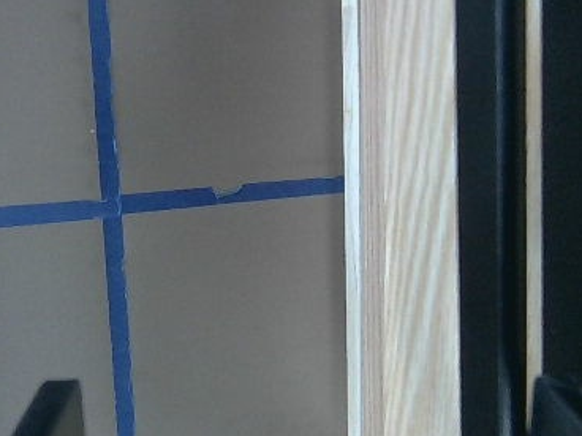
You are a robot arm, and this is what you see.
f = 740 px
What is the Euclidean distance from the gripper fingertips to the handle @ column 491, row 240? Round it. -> ~5 centimetres.
